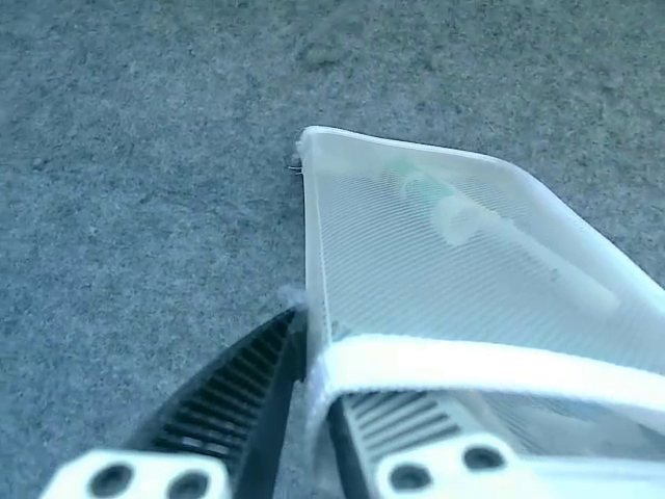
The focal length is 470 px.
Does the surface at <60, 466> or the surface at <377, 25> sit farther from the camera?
The surface at <377, 25>
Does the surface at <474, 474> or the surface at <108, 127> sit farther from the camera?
The surface at <108, 127>
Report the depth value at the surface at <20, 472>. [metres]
0.252 meters
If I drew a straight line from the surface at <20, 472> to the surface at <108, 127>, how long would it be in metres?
0.205 meters
